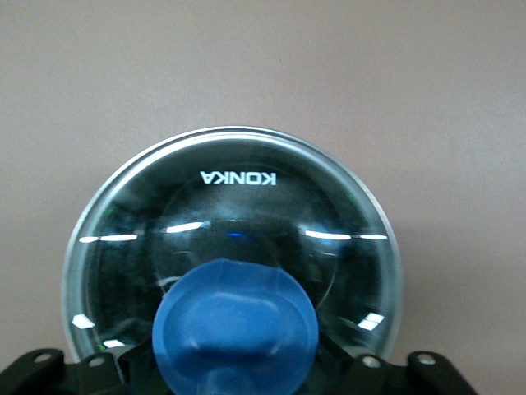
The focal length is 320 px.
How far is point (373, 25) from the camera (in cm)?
25.9
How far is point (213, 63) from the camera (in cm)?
25.6
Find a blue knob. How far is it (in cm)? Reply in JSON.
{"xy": [235, 325], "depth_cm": 12.8}
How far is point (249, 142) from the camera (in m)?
0.17
